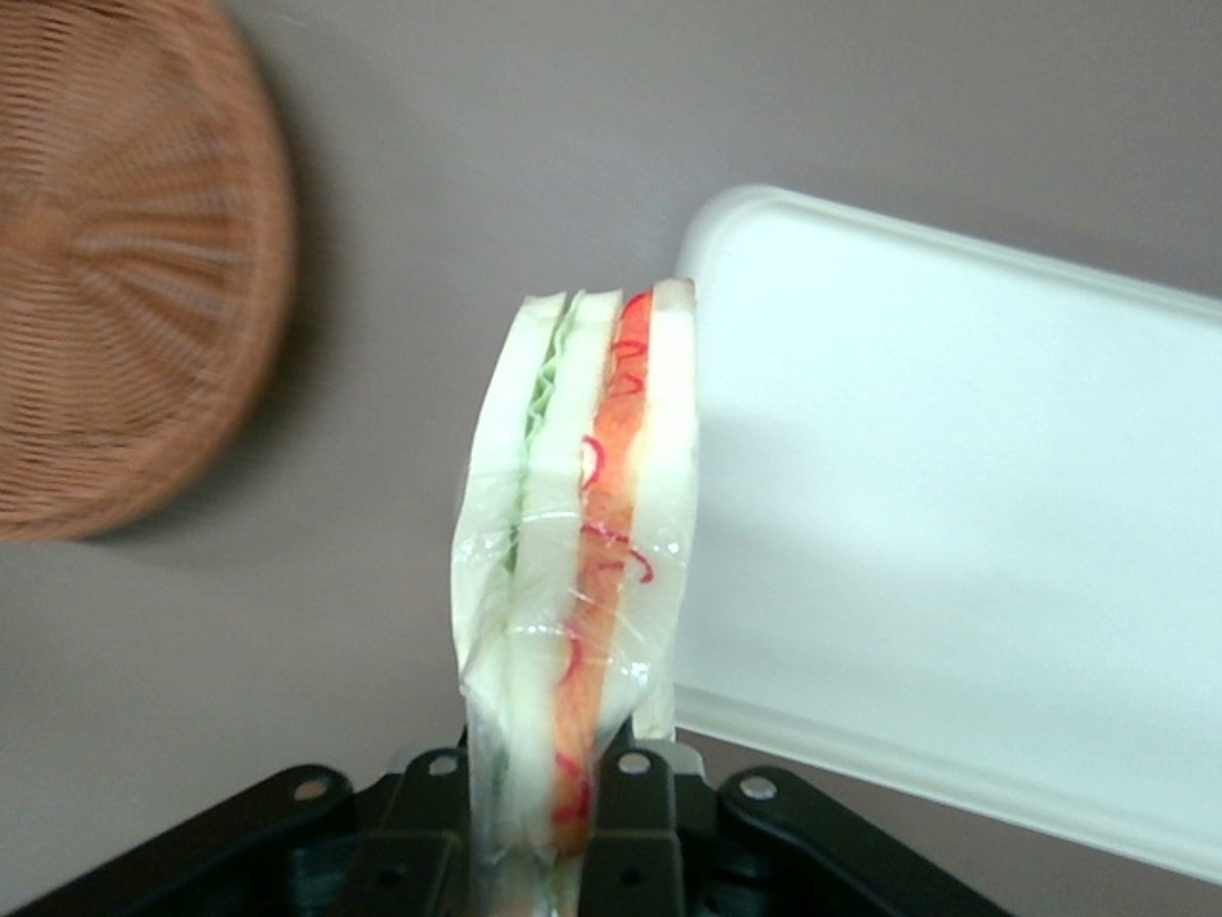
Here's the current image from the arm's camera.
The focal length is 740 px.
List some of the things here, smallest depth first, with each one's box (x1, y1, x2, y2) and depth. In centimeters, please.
1. brown wicker basket: [0, 0, 292, 541]; 36.1 cm
2. white plastic tray: [676, 187, 1222, 881]; 36.2 cm

